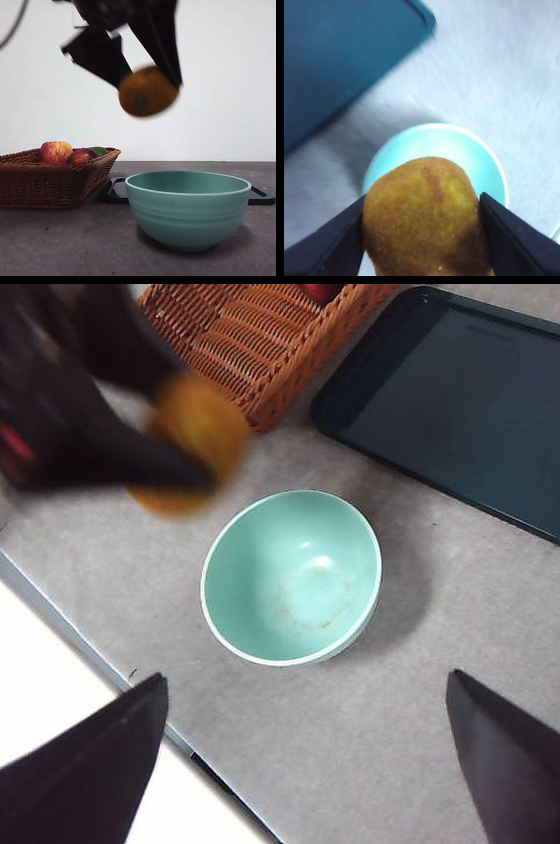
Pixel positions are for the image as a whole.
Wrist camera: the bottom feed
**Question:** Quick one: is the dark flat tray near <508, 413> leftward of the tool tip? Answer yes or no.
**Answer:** No

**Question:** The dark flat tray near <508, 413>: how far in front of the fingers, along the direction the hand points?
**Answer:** 29.9 centimetres

